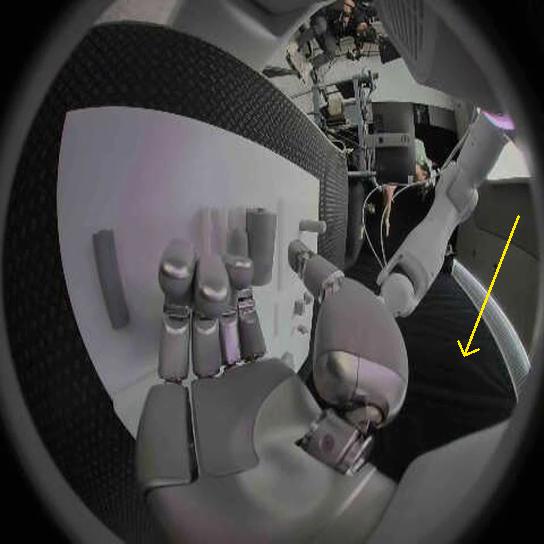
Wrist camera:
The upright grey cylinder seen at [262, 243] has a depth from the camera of 0.150 meters.
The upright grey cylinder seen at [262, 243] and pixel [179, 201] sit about 0.082 meters from each other.
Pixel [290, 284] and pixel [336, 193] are 0.322 meters apart.
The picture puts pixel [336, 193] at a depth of 0.424 meters.
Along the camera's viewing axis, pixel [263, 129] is 0.163 meters out.
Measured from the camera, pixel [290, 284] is 0.257 meters away.
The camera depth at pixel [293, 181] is 0.224 meters.
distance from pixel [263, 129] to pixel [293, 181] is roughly 0.082 meters
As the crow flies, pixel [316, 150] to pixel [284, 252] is 0.221 meters.
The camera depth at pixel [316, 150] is 0.289 meters.
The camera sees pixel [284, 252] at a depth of 0.224 meters.
